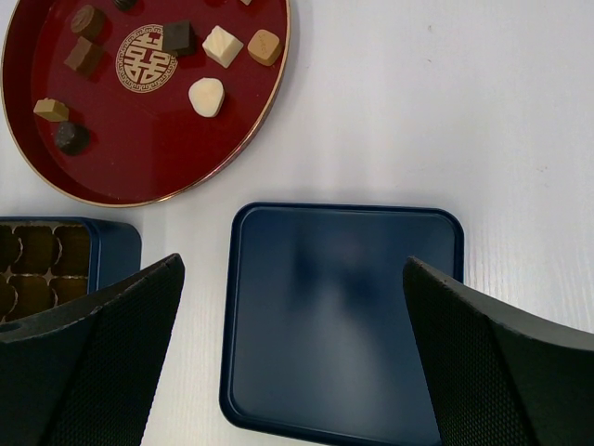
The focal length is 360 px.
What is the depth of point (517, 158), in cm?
27.8
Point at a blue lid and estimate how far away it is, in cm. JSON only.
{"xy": [322, 367], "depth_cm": 29.2}
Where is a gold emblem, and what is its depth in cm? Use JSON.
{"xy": [145, 69], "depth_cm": 35.4}
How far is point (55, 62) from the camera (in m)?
0.380
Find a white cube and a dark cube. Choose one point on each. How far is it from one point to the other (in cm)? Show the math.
White cube: at (221, 45), depth ≈ 32.2 cm
Dark cube: at (178, 34), depth ≈ 32.9 cm
Difference across the image ≈ 4.3 cm
Depth difference = 32.9 − 32.2 = 0.7 cm
Total distance = √(difference across the image² + depth difference²) = √(4.3² + 0.7²) = 4.4 cm
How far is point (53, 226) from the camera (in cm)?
30.0
